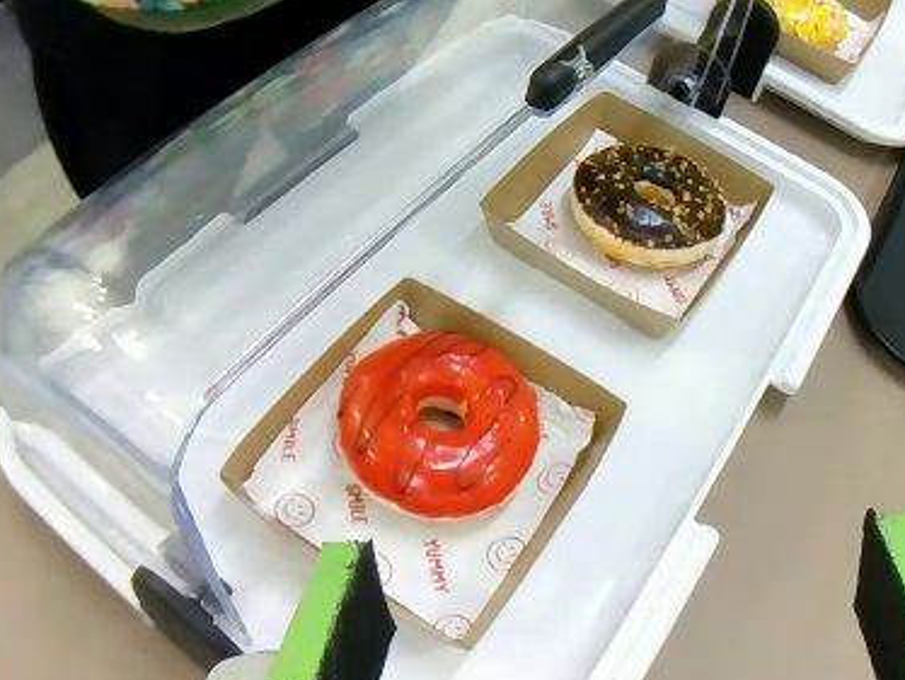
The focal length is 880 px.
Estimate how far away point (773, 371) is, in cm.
46.3
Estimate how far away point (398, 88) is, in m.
0.56
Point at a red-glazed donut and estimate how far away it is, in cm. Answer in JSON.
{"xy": [427, 470], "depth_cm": 37.3}
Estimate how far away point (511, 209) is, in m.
0.51
